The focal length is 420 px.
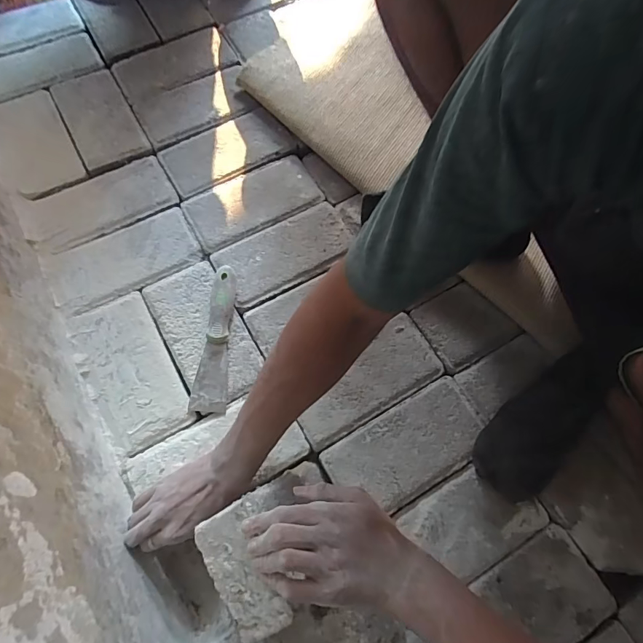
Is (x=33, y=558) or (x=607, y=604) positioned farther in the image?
(x=607, y=604)

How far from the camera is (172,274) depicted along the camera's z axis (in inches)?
24.49

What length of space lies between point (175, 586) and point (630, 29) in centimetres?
61.7

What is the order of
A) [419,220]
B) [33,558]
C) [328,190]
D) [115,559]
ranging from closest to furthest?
[419,220] → [33,558] → [115,559] → [328,190]

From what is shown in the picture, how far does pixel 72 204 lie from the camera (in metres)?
0.655

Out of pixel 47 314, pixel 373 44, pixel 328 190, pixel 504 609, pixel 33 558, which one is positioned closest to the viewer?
pixel 33 558

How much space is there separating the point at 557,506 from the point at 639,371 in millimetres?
243

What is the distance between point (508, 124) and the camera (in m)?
0.189

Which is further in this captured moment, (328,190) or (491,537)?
(328,190)

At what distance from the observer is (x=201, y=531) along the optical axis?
1.245ft

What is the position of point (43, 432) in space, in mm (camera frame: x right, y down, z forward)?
(-279, 112, 425)

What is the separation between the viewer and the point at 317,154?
0.688 m

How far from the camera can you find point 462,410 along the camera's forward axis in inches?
22.23

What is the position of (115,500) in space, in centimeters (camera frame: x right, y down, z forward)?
(-23.5, 20.4, 48.1)

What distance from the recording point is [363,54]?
76.0 cm

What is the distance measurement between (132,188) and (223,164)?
149mm

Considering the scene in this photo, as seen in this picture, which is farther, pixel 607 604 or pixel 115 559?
pixel 607 604

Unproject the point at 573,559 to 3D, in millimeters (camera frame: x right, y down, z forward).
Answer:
(304, 287, 509)

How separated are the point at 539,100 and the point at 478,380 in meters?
0.453

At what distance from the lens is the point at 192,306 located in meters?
0.602

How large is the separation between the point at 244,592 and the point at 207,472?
0.441 ft

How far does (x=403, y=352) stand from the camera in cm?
59.0

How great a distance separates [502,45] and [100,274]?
59.3 centimetres
